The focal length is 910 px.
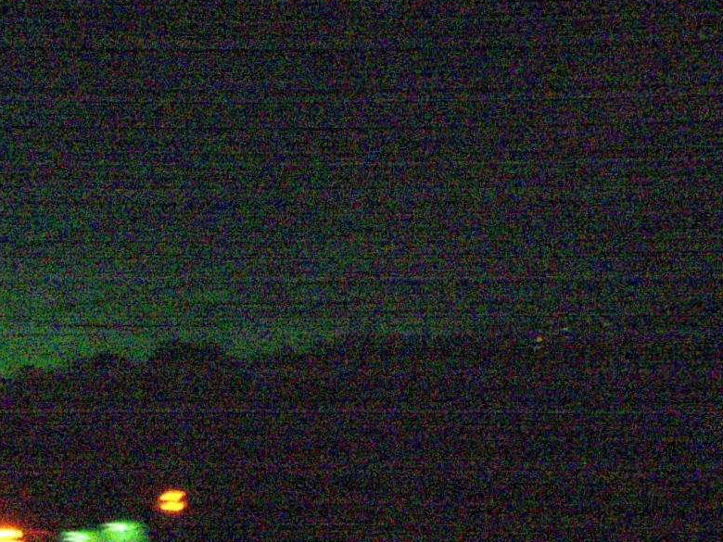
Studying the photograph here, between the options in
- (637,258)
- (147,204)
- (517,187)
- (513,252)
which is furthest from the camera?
(147,204)

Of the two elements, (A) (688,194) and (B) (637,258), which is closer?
(B) (637,258)

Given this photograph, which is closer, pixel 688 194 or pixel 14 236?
pixel 688 194

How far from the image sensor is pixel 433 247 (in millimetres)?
22644

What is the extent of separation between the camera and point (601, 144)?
1739cm

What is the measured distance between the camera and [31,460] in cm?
296

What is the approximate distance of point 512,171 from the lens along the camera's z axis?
20490mm

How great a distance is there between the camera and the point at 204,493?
125 inches

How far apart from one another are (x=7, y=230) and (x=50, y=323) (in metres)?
3.66

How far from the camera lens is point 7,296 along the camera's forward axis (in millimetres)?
26761

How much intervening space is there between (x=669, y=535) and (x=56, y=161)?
2130 centimetres

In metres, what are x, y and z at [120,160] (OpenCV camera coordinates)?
(-6.63, -2.92, 24.63)

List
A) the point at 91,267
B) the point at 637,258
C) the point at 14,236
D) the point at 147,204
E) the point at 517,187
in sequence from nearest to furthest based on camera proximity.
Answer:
1. the point at 637,258
2. the point at 517,187
3. the point at 91,267
4. the point at 14,236
5. the point at 147,204

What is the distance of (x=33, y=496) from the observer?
2.88m

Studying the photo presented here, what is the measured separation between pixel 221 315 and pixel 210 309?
80.1 inches

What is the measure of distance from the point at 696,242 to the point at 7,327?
750 inches

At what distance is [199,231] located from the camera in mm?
26882

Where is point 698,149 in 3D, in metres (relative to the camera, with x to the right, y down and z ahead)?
(6.71, -2.31, 19.74)

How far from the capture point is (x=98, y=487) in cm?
289

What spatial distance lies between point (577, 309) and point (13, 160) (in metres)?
17.3

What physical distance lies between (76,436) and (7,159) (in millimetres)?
26721

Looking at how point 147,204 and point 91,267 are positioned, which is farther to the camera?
point 147,204

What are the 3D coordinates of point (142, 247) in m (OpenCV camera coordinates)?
(-6.98, -0.72, 28.38)
